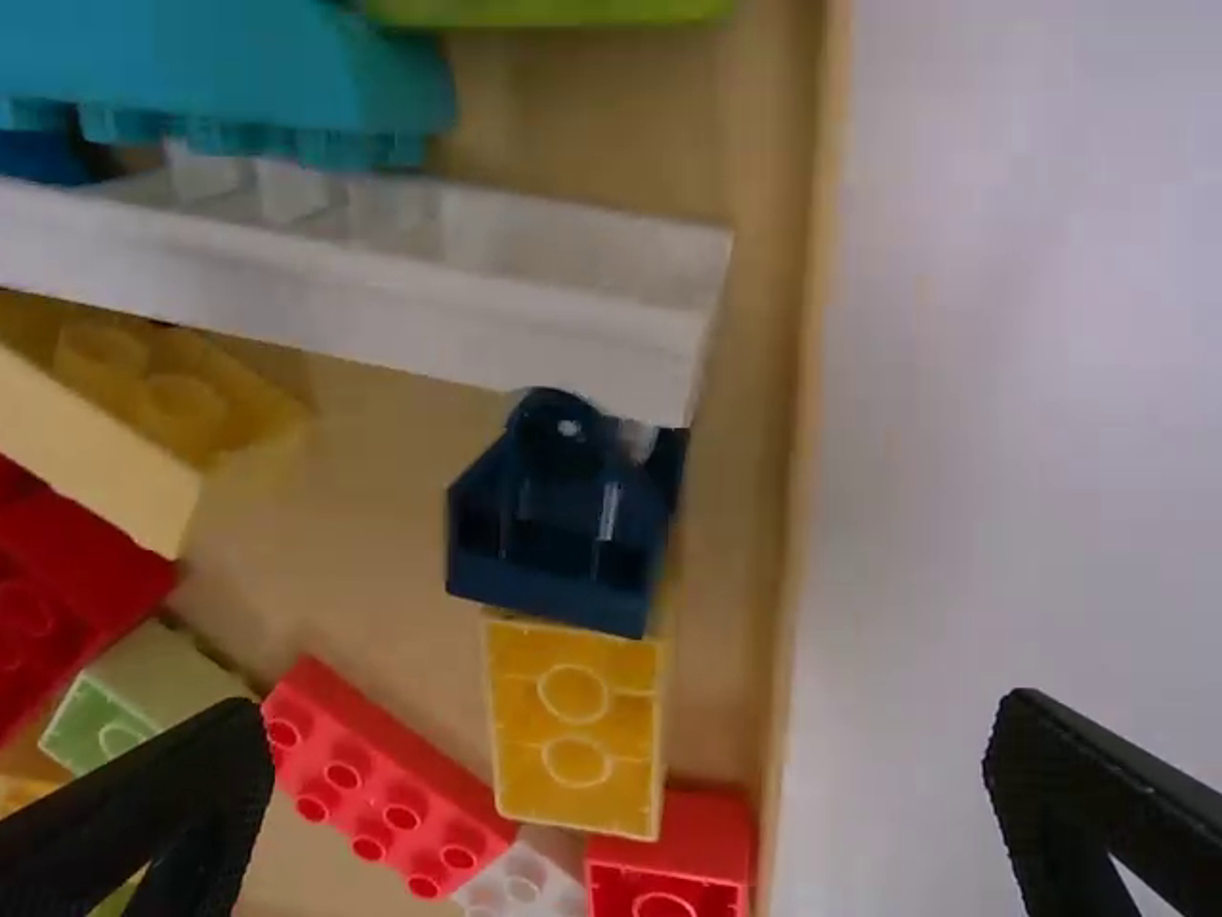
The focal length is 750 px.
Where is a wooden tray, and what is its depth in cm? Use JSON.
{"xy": [793, 556], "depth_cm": 13.6}
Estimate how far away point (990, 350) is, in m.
0.12
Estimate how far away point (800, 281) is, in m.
0.12
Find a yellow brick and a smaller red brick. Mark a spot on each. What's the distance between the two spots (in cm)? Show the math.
Yellow brick: pixel (575, 736), depth ≈ 13.6 cm
Smaller red brick: pixel (671, 858), depth ≈ 14.8 cm
Difference in the image plane ≈ 3.4 cm
Depth difference = 14.8 − 13.6 = 1.2 cm
Distance = √(difference in the image plane² + depth difference²) = √(3.4² + 1.2²) = 3.6 cm
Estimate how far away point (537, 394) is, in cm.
9.5
